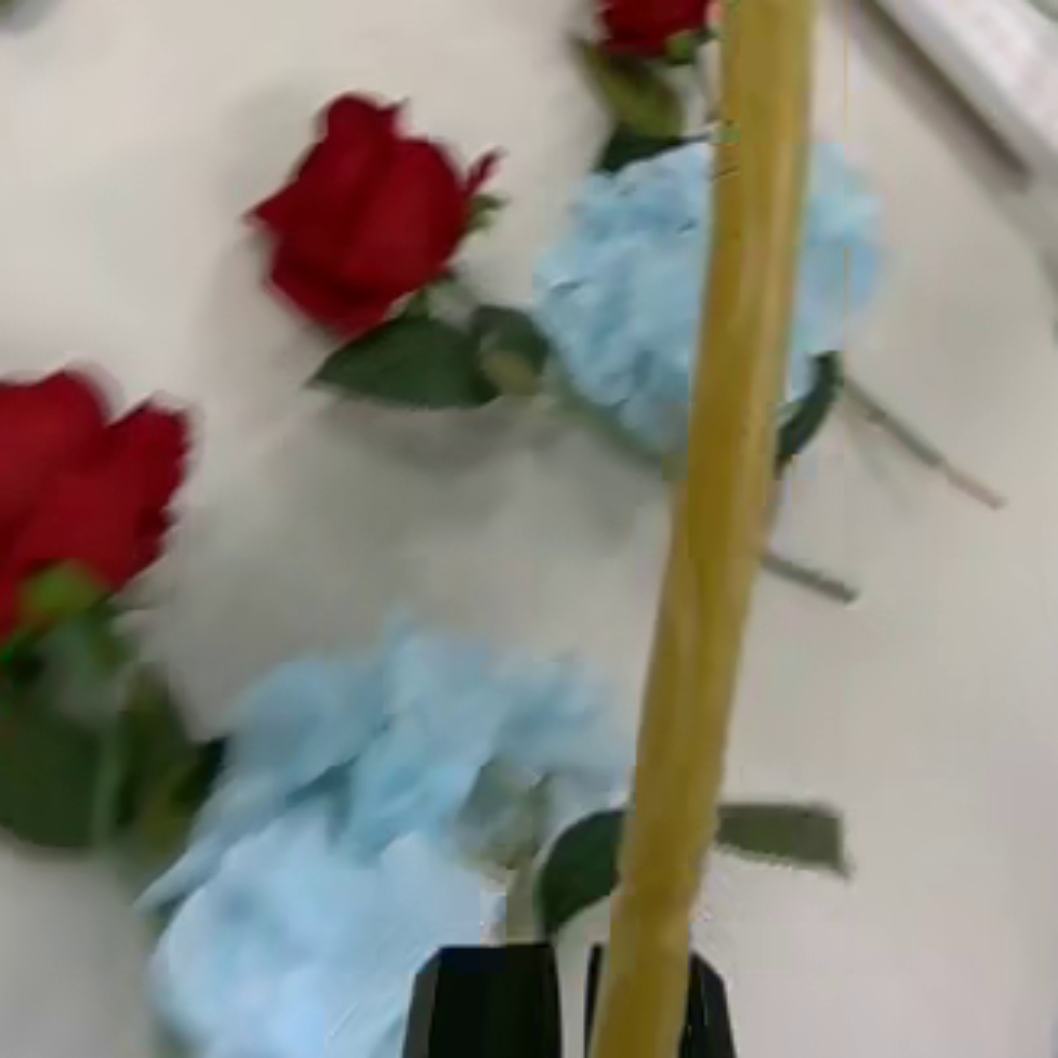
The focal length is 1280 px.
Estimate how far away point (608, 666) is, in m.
0.48
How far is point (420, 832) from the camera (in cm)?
29.9
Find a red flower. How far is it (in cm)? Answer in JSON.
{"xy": [365, 215], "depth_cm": 42.8}
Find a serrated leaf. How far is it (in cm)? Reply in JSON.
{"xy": [407, 361], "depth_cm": 44.4}
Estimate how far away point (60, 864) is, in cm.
34.6
